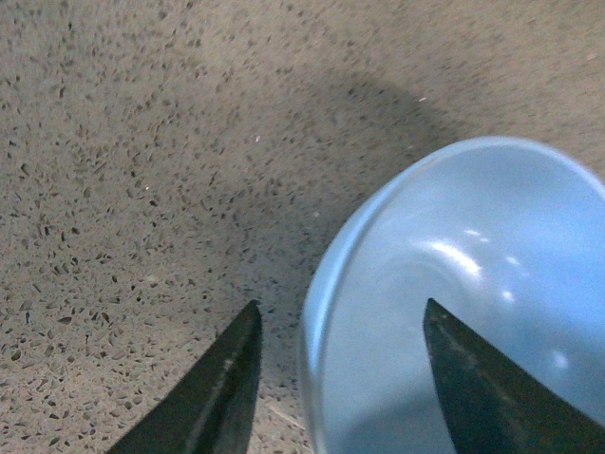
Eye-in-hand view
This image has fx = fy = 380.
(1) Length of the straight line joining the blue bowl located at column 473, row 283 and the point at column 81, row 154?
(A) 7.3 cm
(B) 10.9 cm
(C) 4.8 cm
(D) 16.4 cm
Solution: (D) 16.4 cm
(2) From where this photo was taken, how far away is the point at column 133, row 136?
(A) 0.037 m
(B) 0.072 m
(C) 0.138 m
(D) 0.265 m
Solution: (C) 0.138 m
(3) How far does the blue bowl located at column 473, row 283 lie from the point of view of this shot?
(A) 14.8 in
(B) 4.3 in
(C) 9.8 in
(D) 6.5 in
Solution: (D) 6.5 in
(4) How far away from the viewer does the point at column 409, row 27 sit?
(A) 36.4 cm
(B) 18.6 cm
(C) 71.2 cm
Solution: (B) 18.6 cm
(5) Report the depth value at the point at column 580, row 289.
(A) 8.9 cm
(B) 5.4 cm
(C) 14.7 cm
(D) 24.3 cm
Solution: (C) 14.7 cm
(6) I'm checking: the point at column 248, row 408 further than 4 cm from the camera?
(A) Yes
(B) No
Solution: (A) Yes
